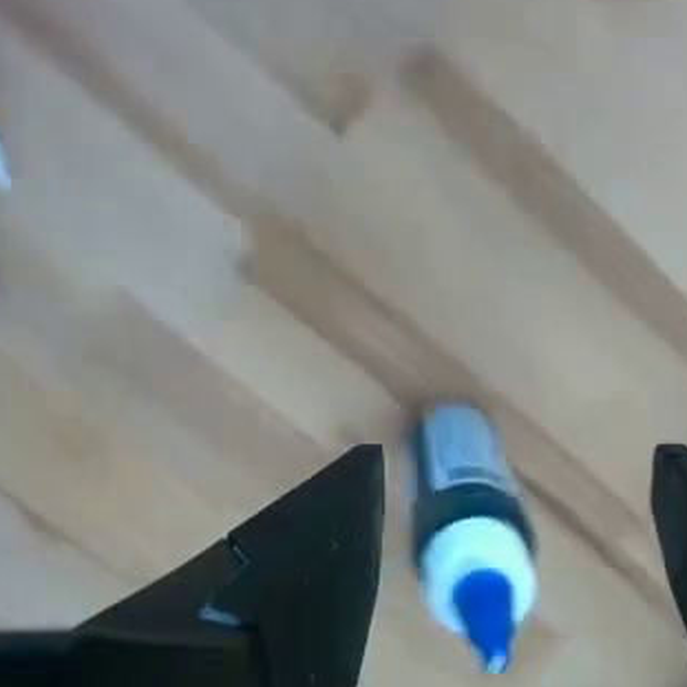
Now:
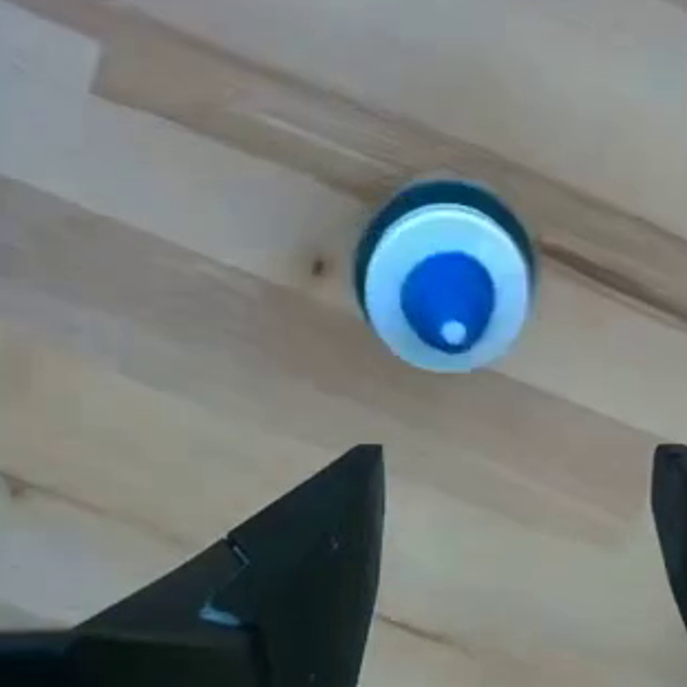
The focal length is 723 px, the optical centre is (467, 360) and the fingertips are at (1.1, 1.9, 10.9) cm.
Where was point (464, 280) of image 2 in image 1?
[495, 596]
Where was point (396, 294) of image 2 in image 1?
[449, 591]
